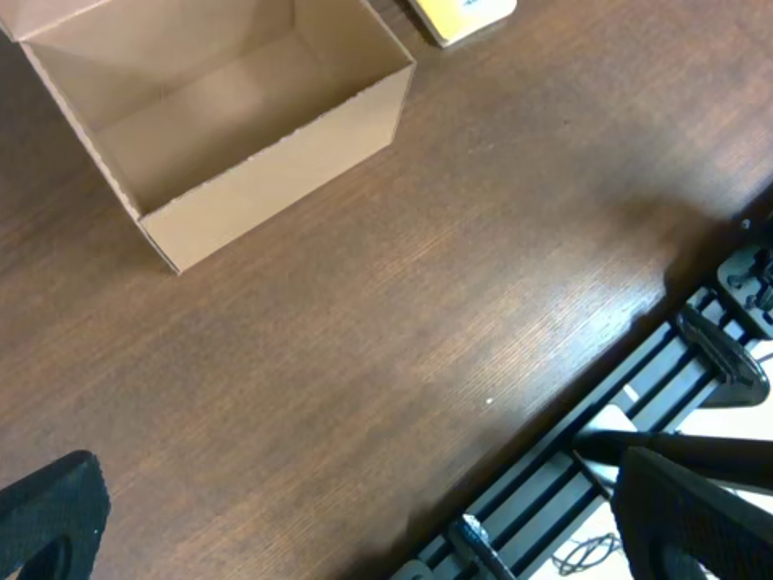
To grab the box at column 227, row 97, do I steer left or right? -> Left
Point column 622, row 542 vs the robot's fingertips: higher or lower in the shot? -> Lower
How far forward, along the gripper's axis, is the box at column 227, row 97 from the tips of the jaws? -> 365mm
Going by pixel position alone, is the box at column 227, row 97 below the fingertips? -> No
